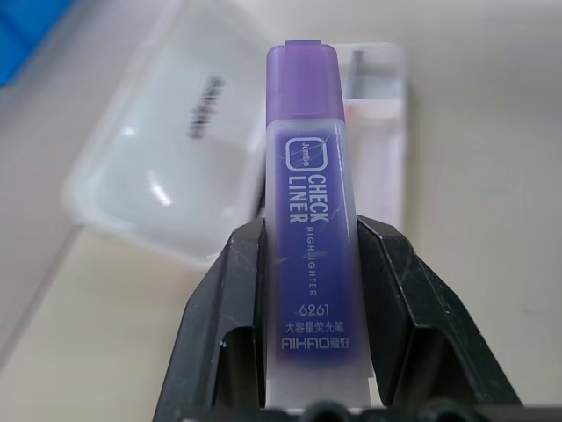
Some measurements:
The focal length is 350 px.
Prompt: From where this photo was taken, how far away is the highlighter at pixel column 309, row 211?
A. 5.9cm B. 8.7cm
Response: B. 8.7cm

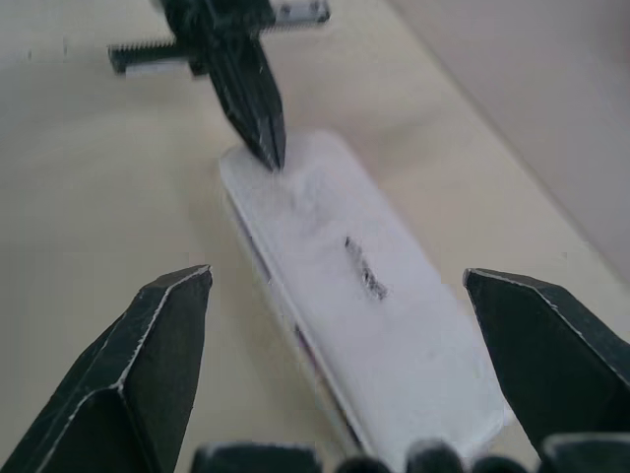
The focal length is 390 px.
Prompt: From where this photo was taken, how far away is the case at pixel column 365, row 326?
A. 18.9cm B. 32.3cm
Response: A. 18.9cm

